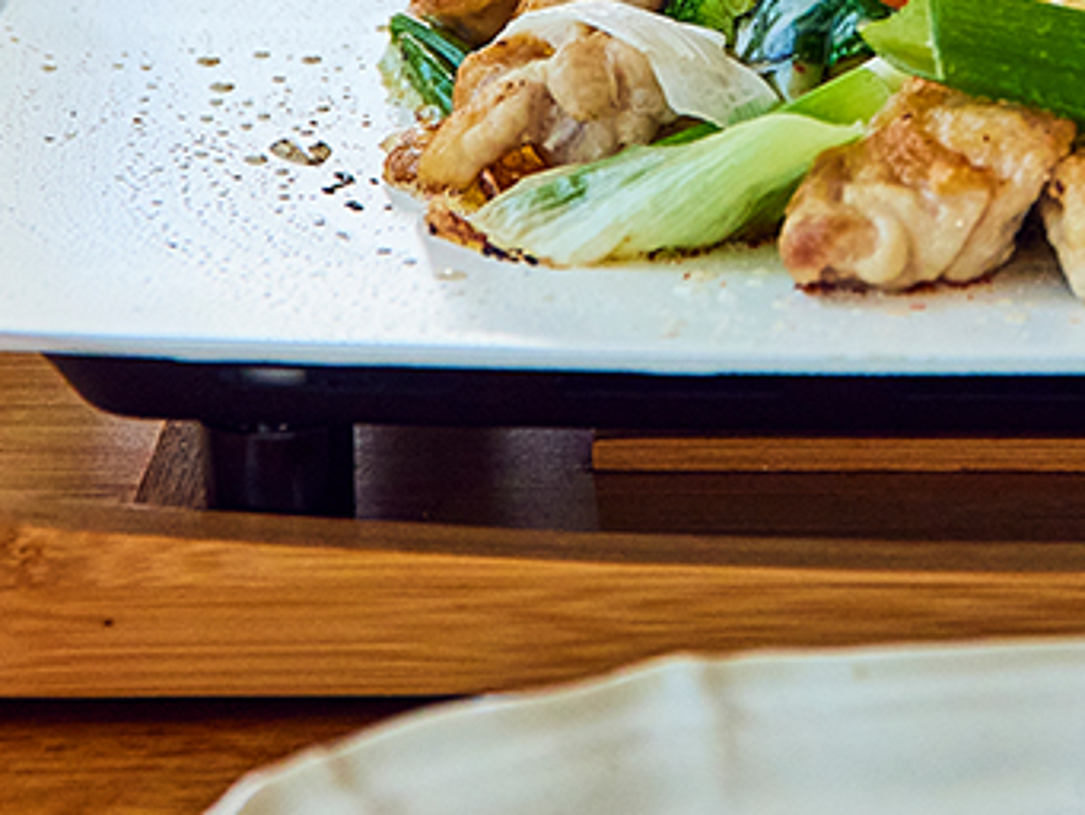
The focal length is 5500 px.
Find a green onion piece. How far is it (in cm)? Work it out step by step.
Pixel: (682, 183)
Opposite edges: (497, 246), (895, 84)
Size in the image = √((895 − 497)² + (246 − 84)²) = 430 px
Physical size ≈ 6.4 cm
Depth = focal length × physical size / size in the image = 5500 × 6.4 / 430 = 81.9 cm
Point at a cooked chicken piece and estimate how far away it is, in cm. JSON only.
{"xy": [574, 65], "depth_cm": 84.4}
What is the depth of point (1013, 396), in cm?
77.0
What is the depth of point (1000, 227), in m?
0.80
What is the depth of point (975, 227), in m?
0.80
